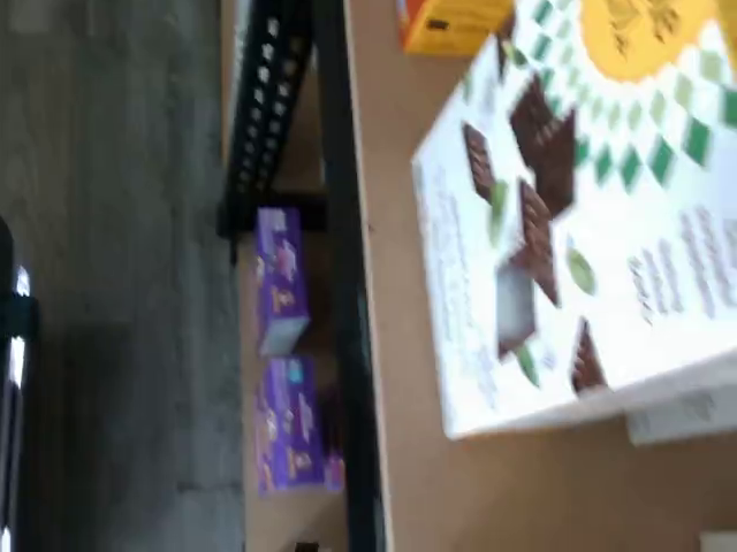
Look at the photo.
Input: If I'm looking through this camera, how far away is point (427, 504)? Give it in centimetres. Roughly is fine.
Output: About 30 centimetres from the camera.
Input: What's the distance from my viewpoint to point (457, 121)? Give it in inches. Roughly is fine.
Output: Maybe 12 inches.
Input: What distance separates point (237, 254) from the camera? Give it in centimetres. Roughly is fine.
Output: Approximately 102 centimetres.
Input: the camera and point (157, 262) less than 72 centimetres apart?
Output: nope
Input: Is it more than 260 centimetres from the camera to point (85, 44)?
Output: nope
